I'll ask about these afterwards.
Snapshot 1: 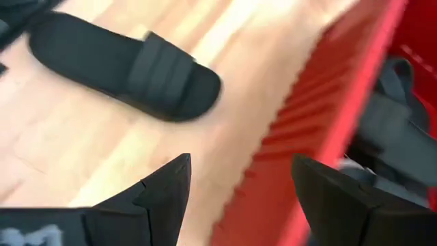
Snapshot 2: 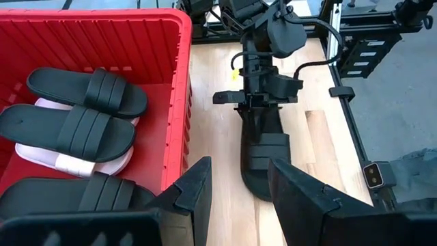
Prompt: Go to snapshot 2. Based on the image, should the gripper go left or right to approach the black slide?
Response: Left.

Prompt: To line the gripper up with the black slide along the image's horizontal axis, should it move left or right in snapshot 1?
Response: Left.

